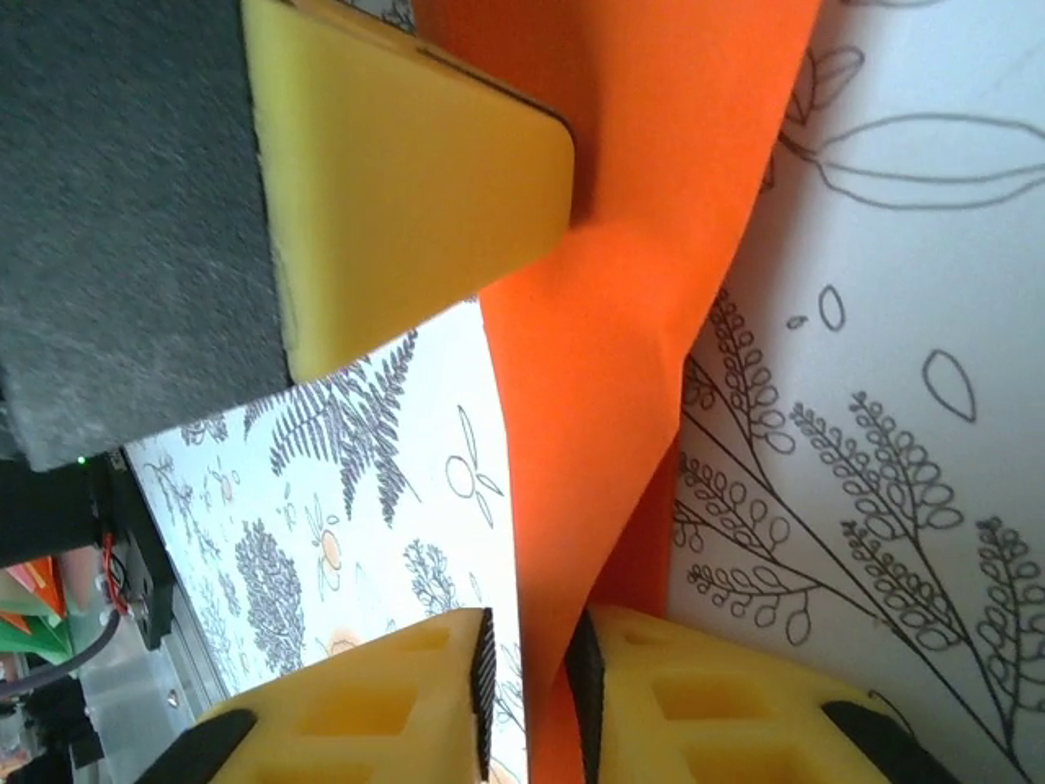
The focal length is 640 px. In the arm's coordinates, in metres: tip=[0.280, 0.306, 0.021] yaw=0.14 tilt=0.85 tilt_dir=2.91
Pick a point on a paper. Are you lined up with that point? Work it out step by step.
Paper: pixel (621, 327)
Spot straight below the gripper: (535, 634)
Error right in the picture ≈ 0.012 m
Error up in the picture ≈ 0.045 m
Picture right, in the arm's axes = (cos(yaw), sin(yaw)) = (cos(0.14), sin(0.14)) = (0.990, 0.140)
Picture up, in the arm's axes = (-sin(yaw), cos(yaw)) = (-0.140, 0.990)
Move = error right · picture right + error up · picture up = 0.012 · (0.990, 0.140) + 0.045 · (-0.140, 0.990) = (0.006, 0.046) m
Goal = tip + move = (0.280, 0.306) + (0.006, 0.046) = (0.286, 0.352) m
Distance to move = √(0.006² + 0.046²) = 0.046 m
Lined up (within 0.02 m)? 0.046 ≥ 0.02, so no
